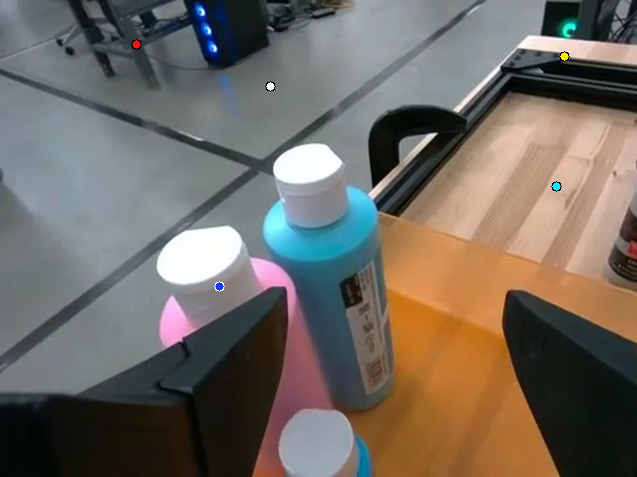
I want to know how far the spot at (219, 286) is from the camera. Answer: 13.2 cm
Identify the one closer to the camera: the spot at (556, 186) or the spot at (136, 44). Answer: the spot at (556, 186)
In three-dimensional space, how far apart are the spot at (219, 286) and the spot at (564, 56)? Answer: 55.8 cm
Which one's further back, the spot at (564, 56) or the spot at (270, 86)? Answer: the spot at (270, 86)
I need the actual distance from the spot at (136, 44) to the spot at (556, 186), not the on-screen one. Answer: 317.4 cm
